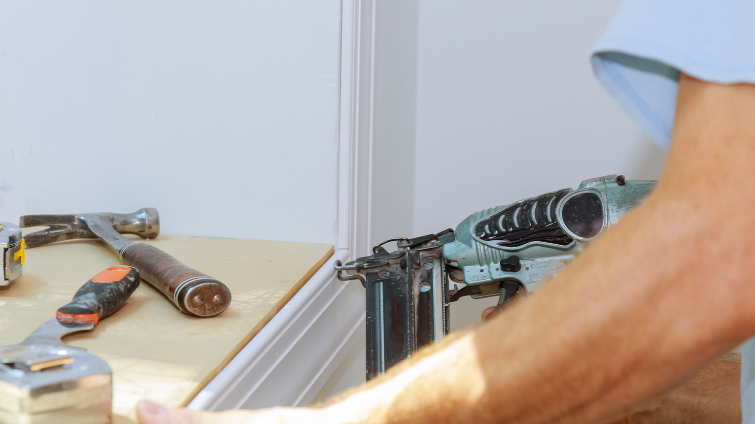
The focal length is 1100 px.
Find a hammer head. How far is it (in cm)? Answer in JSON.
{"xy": [87, 231], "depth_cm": 87.3}
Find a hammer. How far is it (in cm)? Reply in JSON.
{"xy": [137, 255], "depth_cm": 78.2}
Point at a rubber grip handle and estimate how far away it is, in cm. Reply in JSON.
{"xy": [179, 280], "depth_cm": 71.5}
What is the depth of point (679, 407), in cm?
79.3
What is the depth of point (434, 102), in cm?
105.0
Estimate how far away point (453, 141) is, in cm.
105.3
